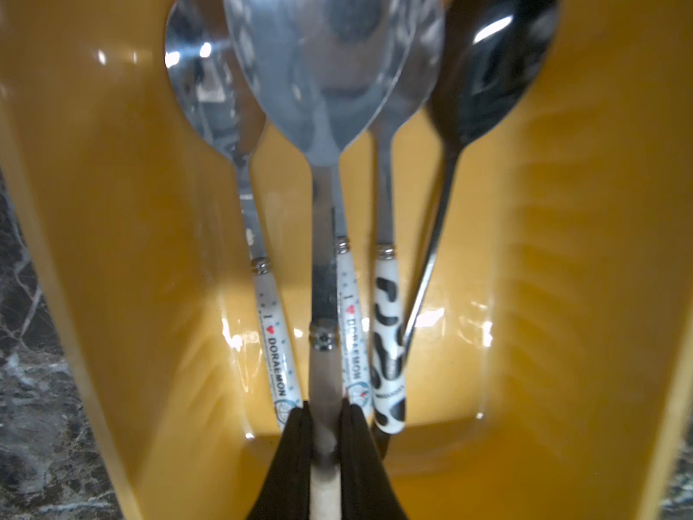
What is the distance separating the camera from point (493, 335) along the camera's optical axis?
15.3 centimetres

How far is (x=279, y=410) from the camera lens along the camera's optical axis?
0.144 meters

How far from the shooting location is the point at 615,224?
96 millimetres

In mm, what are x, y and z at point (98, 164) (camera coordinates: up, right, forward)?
(26, -71, 76)

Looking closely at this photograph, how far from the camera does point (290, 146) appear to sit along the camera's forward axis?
4.73 inches

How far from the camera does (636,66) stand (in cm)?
8.5

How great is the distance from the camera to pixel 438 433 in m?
0.169

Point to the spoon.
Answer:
(323, 89)

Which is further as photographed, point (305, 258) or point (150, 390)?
point (305, 258)

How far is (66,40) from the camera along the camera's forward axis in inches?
2.57

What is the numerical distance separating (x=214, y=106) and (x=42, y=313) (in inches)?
5.43

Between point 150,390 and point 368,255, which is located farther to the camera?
point 368,255

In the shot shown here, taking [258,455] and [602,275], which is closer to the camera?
[602,275]

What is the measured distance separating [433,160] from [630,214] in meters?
0.063

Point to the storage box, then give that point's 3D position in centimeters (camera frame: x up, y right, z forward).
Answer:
[584,225], at (1.1, 7.9, 10.6)

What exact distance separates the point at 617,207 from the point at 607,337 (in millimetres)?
39

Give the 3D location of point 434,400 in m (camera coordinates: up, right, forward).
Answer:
(-0.070, 0.046, 0.163)

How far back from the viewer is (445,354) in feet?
0.509

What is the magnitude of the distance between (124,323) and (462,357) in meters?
0.149
